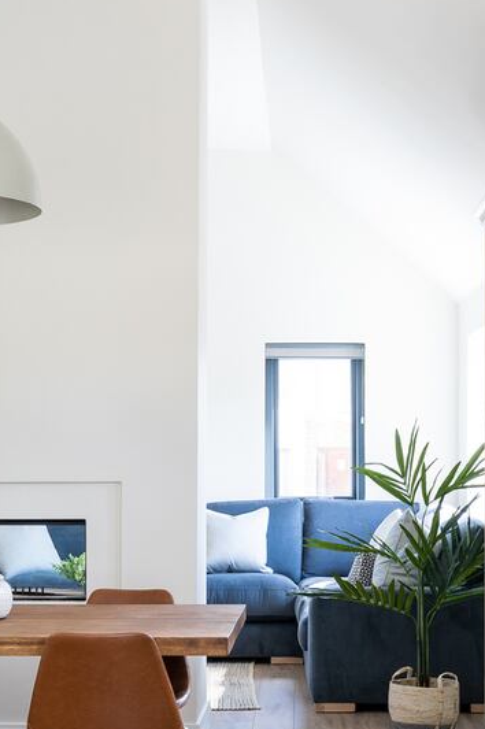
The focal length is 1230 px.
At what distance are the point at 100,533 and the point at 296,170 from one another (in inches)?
160

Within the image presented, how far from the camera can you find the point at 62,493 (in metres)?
4.88

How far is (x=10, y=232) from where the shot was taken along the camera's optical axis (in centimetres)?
492

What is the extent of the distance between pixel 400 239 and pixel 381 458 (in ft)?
4.68

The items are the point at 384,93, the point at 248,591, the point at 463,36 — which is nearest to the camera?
the point at 463,36

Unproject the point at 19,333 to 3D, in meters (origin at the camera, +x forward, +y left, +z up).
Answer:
(4.89, 0.87, 0.12)

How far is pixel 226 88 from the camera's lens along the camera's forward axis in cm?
679

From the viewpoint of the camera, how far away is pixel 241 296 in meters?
8.23

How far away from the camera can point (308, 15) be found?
5073 mm

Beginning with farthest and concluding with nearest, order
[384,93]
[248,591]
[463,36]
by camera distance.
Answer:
[248,591], [384,93], [463,36]

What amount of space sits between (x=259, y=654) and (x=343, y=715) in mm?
1375

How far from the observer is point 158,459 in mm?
4847

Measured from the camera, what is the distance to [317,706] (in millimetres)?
5663

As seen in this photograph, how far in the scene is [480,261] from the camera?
683 centimetres

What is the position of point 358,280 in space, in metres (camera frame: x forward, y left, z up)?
(8.22, -0.77, 0.55)

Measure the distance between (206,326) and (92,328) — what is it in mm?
607

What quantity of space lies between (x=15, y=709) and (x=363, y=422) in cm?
383

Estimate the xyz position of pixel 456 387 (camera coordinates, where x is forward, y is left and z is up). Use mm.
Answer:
(8053, -1406, -150)

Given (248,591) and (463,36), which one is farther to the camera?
(248,591)

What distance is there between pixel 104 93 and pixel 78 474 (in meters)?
1.50

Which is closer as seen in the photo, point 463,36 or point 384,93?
point 463,36

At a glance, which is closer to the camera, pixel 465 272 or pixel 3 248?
pixel 3 248

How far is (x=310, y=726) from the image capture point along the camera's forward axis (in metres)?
5.28
